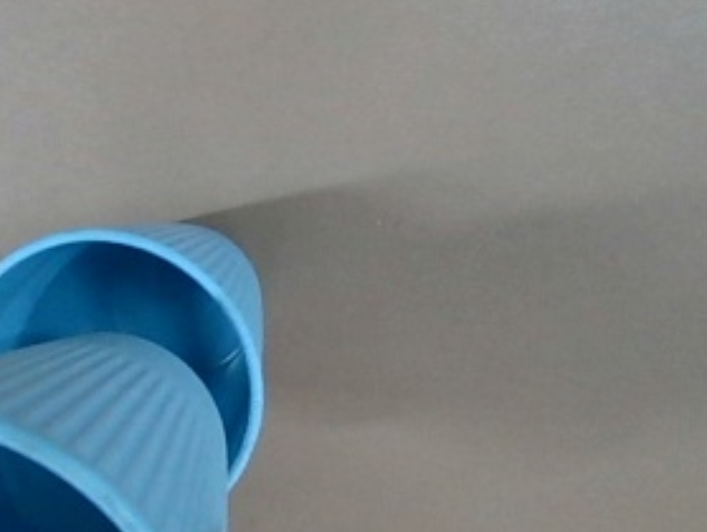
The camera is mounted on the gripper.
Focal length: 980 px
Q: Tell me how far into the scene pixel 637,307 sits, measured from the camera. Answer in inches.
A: Close to 13.5 in.
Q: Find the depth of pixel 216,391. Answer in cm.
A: That's 31.9 cm.
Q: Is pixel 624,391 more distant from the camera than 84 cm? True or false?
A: false
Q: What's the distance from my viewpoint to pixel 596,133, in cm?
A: 33.2 cm, roughly.
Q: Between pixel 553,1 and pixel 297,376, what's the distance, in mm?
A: About 155 mm, straight-line.
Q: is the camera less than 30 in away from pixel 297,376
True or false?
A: true
